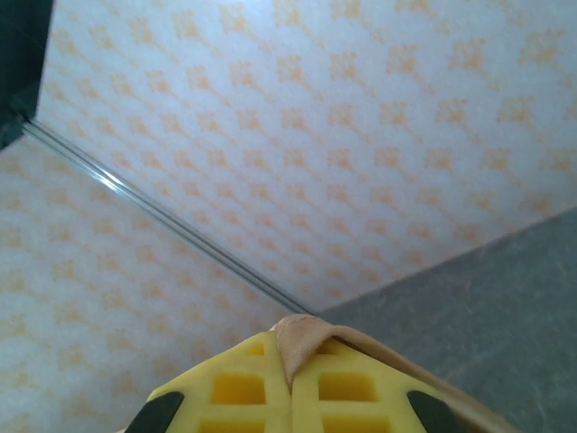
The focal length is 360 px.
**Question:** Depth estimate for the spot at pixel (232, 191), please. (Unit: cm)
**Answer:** roughly 88.0 centimeters

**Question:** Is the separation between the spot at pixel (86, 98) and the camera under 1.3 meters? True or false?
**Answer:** true

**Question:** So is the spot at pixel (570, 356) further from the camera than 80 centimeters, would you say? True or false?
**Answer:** false

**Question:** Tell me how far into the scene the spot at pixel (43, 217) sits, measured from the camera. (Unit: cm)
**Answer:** roughly 81.4 centimeters

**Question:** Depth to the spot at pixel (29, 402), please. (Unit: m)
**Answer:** roughly 0.665 meters

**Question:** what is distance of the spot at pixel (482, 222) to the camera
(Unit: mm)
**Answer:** roughly 725 millimeters

